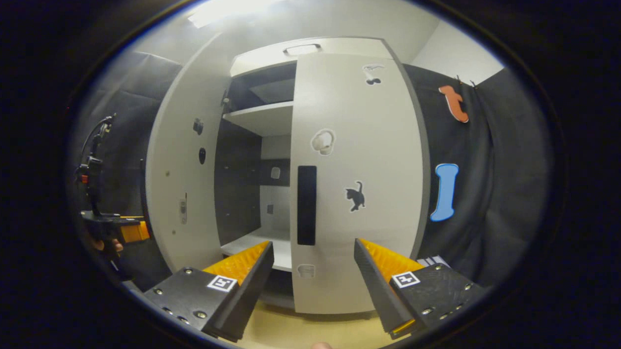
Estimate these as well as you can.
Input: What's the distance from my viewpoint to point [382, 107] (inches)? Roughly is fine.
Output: About 10 in.
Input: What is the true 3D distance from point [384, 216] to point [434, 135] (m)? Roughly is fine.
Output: About 0.57 m.
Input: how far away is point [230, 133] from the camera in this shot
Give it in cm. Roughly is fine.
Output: About 43 cm.
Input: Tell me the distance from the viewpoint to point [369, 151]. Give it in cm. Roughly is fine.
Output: About 26 cm.
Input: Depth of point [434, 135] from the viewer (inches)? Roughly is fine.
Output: About 20 in.
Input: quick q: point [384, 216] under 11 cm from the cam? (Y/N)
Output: N.
